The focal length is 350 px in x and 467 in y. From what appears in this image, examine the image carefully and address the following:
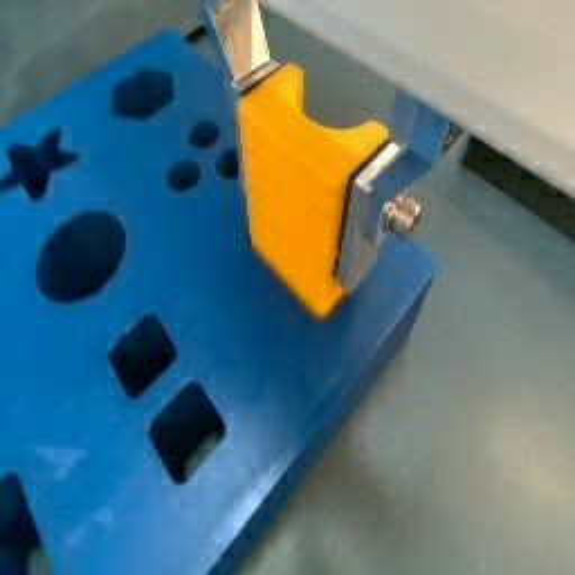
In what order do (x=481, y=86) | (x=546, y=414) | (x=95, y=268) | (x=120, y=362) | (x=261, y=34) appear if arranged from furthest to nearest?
(x=95, y=268)
(x=546, y=414)
(x=120, y=362)
(x=261, y=34)
(x=481, y=86)

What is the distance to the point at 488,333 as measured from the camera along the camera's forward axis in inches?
7.74

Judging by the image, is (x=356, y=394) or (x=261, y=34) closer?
(x=261, y=34)

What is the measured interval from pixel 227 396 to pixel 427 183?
0.620 feet

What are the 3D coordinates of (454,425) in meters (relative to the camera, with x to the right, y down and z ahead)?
(0.088, 0.051, 0.176)

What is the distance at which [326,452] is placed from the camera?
17.1cm

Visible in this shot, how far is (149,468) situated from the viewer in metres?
0.126

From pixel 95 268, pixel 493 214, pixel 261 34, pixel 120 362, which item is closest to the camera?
pixel 261 34

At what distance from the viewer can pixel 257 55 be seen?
0.420ft

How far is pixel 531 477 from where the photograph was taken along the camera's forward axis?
0.165m

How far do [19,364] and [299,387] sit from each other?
117mm

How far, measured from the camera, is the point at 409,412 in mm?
179

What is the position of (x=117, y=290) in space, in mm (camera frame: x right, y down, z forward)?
(-74, 0, 159)

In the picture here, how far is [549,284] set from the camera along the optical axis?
0.686 ft

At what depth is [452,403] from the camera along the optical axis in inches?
7.11

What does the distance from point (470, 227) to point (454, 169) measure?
0.137ft

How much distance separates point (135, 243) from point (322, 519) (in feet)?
0.429

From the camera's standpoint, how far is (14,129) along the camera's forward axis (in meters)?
0.212

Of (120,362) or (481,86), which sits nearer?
(481,86)

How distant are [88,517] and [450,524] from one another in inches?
5.86

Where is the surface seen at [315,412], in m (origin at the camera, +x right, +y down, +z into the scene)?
(0.013, 0.034, 0.132)

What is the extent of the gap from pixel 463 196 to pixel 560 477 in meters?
0.138

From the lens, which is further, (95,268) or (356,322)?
(95,268)
